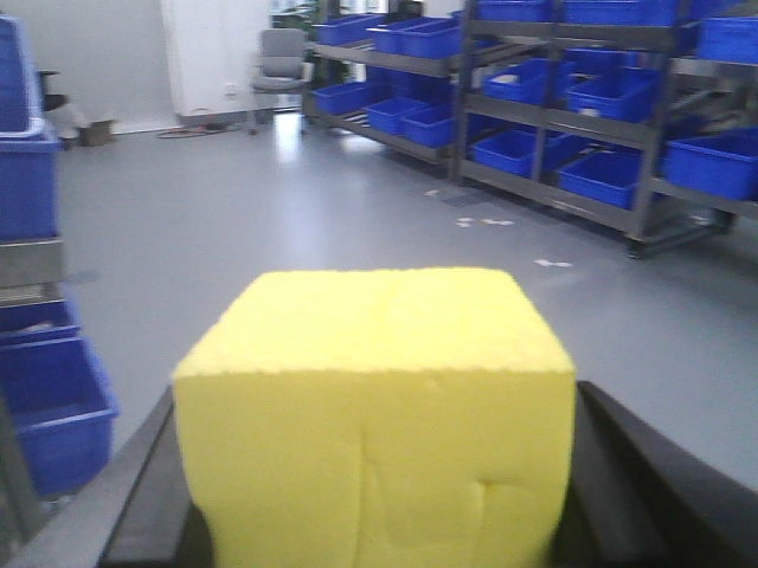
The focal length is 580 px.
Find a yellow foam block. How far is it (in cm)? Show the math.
Location: (376, 392)
Endpoints: (177, 417), (573, 417)
Apparent size = 573 - 177 = 396 px
Real size ≈ 5.3 cm
Depth = focal length × real size / apparent size = 580 × 5.3 / 396 = 7.8 cm
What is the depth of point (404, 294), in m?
0.096
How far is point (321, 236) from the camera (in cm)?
284.4
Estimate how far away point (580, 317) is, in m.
2.104
